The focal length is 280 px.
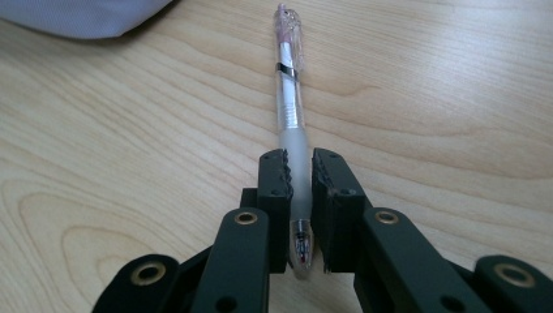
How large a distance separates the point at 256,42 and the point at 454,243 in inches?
5.45

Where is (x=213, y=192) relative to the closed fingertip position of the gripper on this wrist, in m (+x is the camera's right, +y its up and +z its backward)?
(-0.035, -0.008, -0.004)

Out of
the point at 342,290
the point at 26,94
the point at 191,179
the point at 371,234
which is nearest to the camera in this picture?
the point at 371,234

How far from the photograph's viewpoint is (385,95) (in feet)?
0.446

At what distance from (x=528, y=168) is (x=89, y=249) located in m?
0.174

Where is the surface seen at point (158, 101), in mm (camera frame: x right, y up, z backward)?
(-61, 28, -146)

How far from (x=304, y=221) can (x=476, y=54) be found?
0.134 m

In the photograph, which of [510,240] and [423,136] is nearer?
[510,240]

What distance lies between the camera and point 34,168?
130mm

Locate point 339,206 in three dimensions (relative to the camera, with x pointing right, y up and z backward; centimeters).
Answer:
(1.6, -1.2, -7.0)

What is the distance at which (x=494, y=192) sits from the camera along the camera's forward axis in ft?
0.353

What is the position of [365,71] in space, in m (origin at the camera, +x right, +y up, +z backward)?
(0.046, 0.044, -0.146)

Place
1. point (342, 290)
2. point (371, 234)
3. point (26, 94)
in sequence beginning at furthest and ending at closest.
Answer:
point (26, 94) → point (342, 290) → point (371, 234)

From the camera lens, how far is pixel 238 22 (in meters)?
0.176

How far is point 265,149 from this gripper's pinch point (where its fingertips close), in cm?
2.0

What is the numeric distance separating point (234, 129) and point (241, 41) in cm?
6.5

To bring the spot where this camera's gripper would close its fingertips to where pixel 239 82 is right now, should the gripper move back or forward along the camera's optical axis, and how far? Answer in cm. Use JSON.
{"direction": "forward", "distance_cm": 3.6}

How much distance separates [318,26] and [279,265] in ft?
0.466

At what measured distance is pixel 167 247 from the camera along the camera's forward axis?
10.7 cm

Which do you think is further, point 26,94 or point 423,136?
point 26,94

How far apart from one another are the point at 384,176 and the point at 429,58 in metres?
0.077

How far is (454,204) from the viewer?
10.6 cm

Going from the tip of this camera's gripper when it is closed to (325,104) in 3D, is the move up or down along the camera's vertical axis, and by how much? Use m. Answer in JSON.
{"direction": "up", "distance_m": 0.031}

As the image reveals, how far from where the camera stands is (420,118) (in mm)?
128

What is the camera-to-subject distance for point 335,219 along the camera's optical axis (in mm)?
71

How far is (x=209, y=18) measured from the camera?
18.1cm
